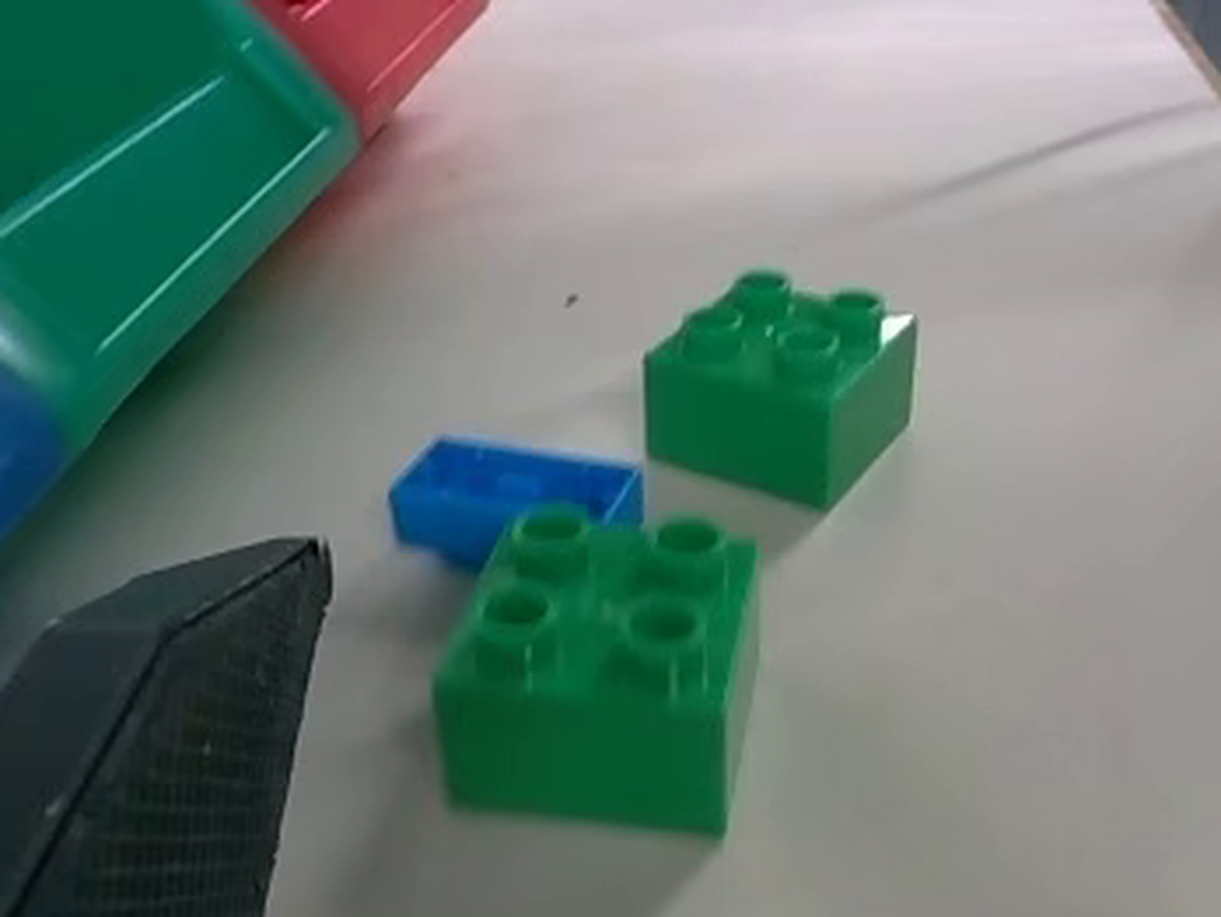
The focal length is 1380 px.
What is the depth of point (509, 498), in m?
0.20
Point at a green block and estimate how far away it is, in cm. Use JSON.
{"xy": [596, 677], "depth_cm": 15.4}
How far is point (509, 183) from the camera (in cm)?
33.7
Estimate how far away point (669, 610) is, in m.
0.16
